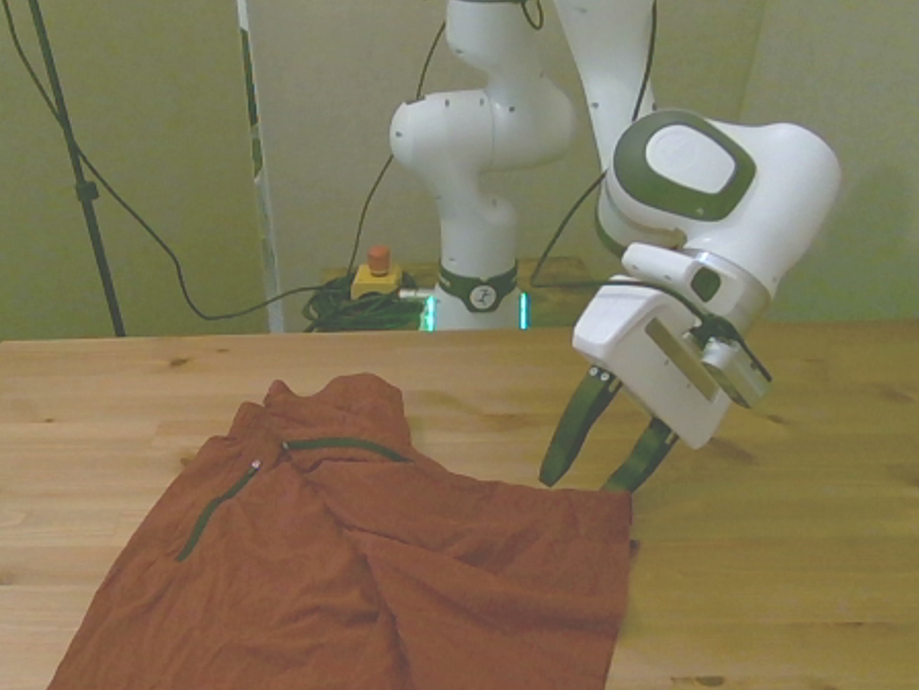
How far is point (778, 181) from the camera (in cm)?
62.5
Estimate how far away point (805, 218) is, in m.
0.624
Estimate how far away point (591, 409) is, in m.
0.628
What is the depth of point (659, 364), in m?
0.636
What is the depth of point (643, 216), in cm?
66.5
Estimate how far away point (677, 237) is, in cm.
67.7
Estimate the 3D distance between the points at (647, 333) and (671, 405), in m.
0.084
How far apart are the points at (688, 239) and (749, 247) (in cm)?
4.9
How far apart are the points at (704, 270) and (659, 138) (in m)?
0.118
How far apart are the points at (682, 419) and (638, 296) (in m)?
0.142
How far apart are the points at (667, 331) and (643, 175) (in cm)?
12.7
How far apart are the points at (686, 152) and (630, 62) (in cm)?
18.0
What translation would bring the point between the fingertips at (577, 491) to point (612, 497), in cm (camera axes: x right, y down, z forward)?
3.6, 0.8, 2.1
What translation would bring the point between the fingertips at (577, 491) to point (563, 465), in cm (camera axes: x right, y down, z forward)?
-2.2, -2.6, -3.8
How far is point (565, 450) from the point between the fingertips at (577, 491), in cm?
5.5
